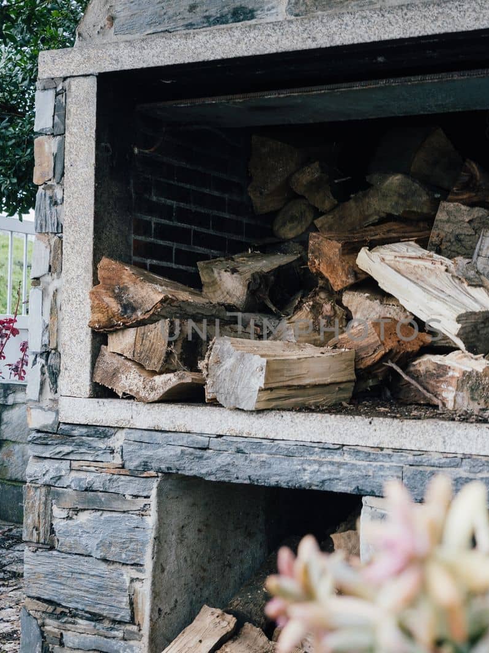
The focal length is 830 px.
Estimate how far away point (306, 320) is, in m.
3.604
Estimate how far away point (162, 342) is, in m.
3.270
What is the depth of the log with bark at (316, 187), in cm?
403.9
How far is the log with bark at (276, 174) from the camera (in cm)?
409.0
